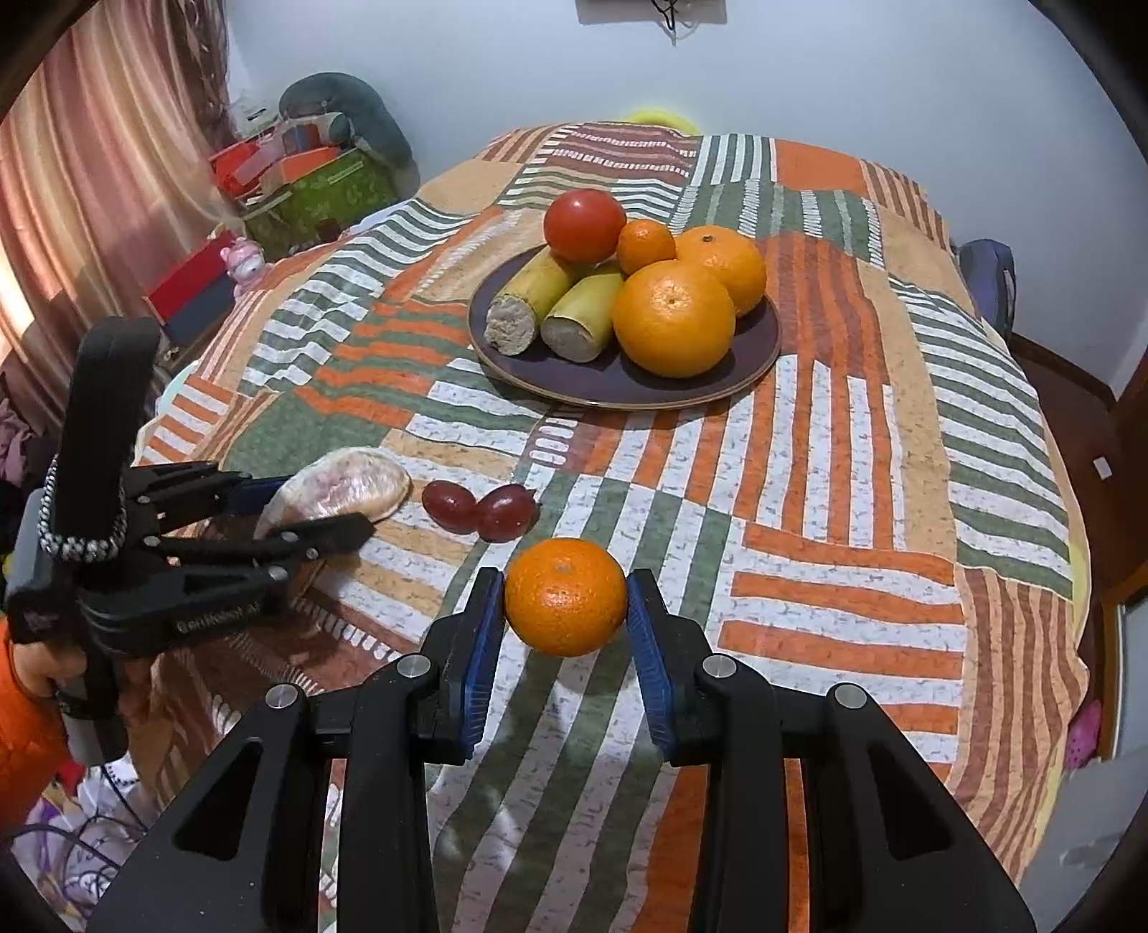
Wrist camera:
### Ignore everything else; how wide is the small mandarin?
3.1 centimeters.

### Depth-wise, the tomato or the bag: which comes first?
The tomato.

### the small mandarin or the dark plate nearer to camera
The small mandarin.

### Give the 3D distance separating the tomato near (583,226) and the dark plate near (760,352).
12.2 centimeters.

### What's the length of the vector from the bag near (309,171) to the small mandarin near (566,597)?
161.4 centimeters.

